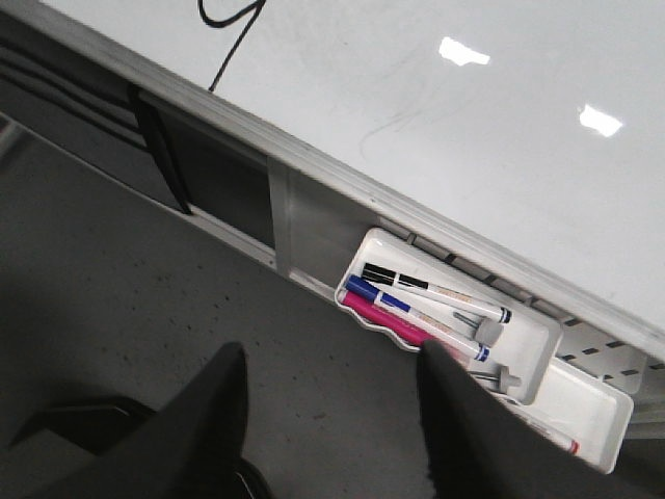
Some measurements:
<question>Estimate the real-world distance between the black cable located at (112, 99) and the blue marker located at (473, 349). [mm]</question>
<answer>420</answer>
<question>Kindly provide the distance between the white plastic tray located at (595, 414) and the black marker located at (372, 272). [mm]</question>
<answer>279</answer>
